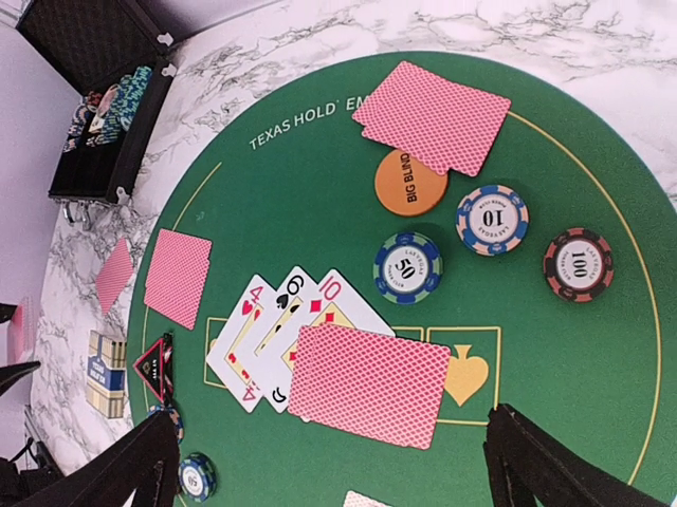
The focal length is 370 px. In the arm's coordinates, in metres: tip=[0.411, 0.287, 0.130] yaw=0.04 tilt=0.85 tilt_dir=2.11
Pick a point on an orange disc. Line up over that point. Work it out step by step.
Orange disc: pixel (409, 189)
Spot straight below the gripper: (431, 386)
Gap right in the image ~ -0.004 m
Gap up in the image ~ 0.120 m
Image right, in the arm's axes = (cos(yaw), sin(yaw)) = (cos(0.04), sin(0.04)) = (0.999, 0.040)
Image up, in the arm's axes = (-sin(yaw), cos(yaw)) = (-0.040, 0.999)
Move = gap right * image right + gap up * image up = -0.004 * (0.999, 0.040) + 0.120 * (-0.040, 0.999) = (-0.009, 0.120) m
Target = tip + move = (0.411, 0.287) + (-0.009, 0.120) = (0.402, 0.407) m
Length of the move = sqrt((-0.009)**2 + 0.120**2) = 0.120 m
Already lined up (within 0.02 m)? 0.120 >= 0.02, so no
